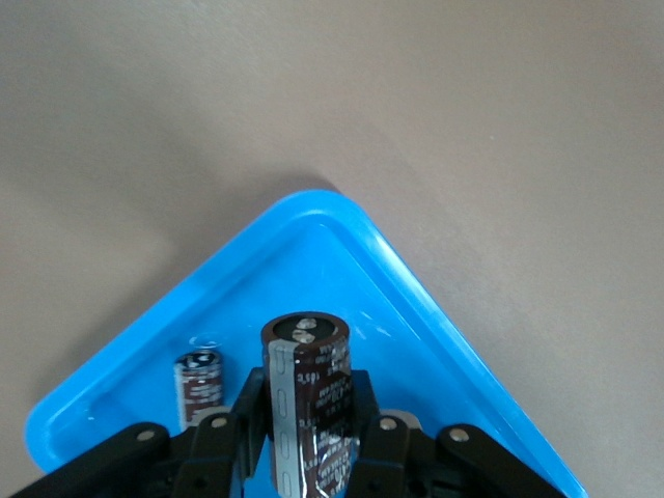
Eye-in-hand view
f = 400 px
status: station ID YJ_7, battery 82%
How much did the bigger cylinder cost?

Can't tell from a photo.

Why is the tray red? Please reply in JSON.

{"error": "wrong colour", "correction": "The tray is blue, not red."}

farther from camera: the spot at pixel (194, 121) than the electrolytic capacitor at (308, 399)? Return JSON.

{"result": true}

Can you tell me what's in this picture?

A black gripper is at a large brown cylindrical capacitor over a blue tray, with a smaller similar one nearby, all on a plain greyish-beige surface.

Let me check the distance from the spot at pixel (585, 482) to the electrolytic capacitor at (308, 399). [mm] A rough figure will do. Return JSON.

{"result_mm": 320}

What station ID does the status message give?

YJ_7

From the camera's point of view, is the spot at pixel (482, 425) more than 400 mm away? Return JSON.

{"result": false}

